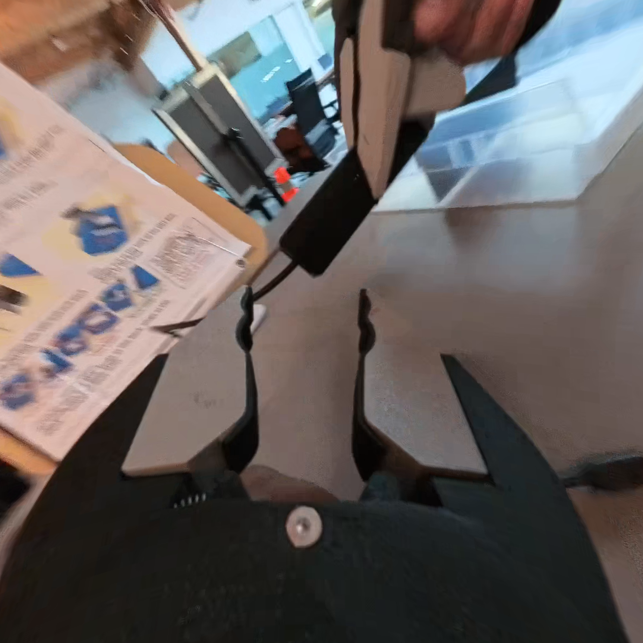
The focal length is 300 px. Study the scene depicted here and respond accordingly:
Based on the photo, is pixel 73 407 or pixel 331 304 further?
pixel 331 304

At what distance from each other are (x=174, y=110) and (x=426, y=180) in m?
0.74

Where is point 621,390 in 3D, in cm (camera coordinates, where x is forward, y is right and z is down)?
(15.8, 14.9, 3.4)

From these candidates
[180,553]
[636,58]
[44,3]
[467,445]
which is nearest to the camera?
[180,553]

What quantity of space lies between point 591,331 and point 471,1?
192 millimetres

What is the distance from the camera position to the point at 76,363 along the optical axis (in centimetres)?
27.1

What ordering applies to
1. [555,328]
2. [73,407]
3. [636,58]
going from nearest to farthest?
[555,328]
[73,407]
[636,58]

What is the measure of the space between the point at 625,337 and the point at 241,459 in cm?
21.3

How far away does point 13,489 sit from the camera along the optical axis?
22.73 inches

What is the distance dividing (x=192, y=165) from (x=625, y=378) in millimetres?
2995

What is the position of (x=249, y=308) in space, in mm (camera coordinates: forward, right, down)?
(120, -29, -5)

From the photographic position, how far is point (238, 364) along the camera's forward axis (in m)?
0.09

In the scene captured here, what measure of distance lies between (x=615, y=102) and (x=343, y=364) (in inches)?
11.40

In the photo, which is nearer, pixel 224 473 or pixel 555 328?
pixel 224 473

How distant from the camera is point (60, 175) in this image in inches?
12.53

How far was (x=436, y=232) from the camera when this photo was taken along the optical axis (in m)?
0.34

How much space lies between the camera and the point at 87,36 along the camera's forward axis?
4724mm

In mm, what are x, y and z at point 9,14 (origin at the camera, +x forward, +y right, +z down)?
(3370, -3764, -3697)

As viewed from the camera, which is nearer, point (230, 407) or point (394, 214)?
point (230, 407)

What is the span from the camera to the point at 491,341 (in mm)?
214

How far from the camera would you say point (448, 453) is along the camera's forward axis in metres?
0.07

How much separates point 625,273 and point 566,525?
0.697 feet

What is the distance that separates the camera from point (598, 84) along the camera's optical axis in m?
0.33
